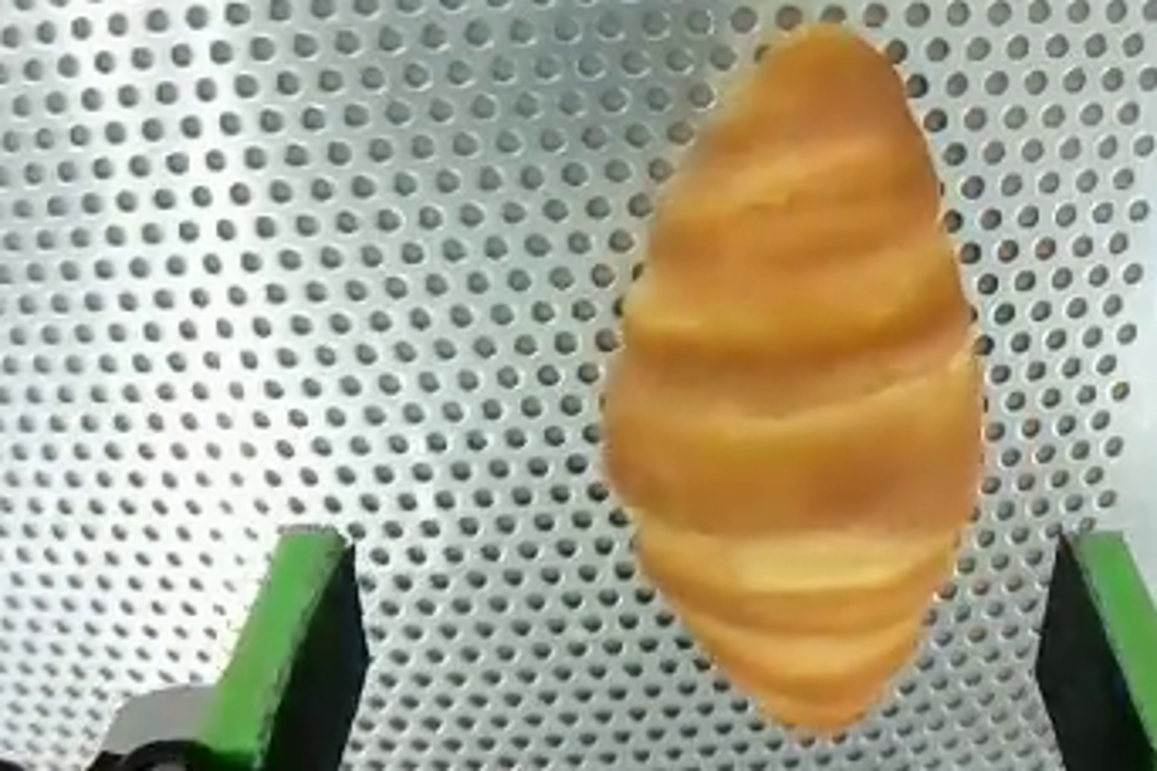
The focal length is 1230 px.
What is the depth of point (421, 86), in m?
0.22
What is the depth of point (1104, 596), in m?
0.12
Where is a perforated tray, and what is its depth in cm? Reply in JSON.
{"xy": [65, 221], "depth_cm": 22.6}
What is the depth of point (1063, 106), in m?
0.23
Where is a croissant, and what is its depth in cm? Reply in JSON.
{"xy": [789, 366], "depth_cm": 20.2}
